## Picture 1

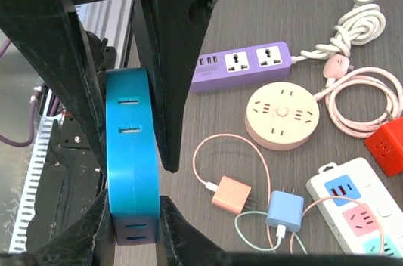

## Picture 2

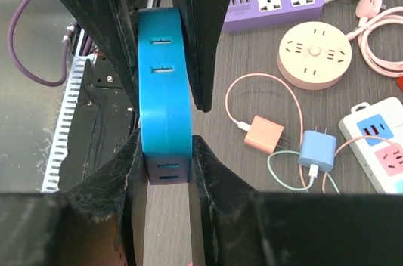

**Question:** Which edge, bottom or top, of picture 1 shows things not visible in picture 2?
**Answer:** top

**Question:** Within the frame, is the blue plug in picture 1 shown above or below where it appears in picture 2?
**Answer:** below

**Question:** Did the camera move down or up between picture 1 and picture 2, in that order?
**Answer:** down

